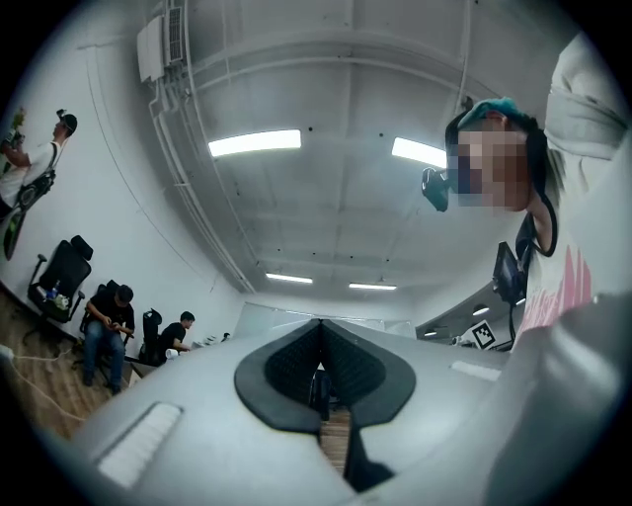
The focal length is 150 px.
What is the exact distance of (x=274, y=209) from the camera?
3.253 m

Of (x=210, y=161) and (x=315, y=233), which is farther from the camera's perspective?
(x=315, y=233)

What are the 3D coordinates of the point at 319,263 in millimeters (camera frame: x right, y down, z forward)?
(30, 414, 4239)

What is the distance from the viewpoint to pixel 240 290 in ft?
14.630

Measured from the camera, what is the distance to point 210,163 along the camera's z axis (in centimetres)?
225.0

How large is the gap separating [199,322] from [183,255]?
63.01 inches

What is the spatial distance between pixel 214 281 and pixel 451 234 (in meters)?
5.984

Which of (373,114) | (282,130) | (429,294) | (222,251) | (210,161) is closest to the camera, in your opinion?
(282,130)

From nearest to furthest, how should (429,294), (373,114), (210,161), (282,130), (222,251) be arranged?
(282,130)
(373,114)
(210,161)
(222,251)
(429,294)

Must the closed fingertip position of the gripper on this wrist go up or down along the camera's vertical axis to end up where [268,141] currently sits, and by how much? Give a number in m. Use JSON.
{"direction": "up", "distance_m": 1.214}

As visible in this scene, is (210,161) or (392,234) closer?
(210,161)

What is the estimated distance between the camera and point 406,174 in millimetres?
2277

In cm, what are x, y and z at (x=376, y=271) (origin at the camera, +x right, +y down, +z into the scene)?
(175.1, 67.4, 429.0)

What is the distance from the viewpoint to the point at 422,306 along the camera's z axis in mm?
3825

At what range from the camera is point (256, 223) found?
3669 mm

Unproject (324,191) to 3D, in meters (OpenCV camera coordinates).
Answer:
(0.117, -1.126, 2.802)

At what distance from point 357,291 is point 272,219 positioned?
342.3 cm

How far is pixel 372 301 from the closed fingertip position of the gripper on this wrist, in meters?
4.959

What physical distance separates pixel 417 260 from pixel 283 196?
3.946 metres

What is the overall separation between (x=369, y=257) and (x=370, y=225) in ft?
3.695

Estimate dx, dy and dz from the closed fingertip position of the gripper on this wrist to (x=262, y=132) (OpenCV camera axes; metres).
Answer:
(-0.608, -1.293, 1.193)

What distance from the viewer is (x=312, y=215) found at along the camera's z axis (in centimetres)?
324.4

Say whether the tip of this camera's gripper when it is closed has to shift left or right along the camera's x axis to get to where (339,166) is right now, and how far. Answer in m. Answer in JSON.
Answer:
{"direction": "right", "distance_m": 0.352}

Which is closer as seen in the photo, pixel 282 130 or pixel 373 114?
pixel 282 130

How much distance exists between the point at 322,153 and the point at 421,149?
154.7 cm

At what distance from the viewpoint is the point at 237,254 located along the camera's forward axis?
157.09 inches

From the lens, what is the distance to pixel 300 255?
4404mm
